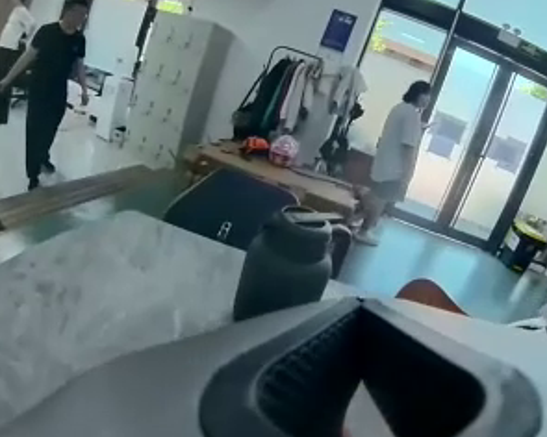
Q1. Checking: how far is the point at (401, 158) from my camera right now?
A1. About 2.26m from the camera.

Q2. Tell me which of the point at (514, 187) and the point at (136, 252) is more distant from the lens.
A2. the point at (514, 187)

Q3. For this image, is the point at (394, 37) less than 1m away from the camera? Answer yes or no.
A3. No

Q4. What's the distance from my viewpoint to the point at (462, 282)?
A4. Around 2.28m.

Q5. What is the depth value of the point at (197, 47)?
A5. The camera is 2.77m from the point at (197, 47).

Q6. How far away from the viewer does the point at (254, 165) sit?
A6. About 2.17m.

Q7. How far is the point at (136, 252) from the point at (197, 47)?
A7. Just about 2.95m.

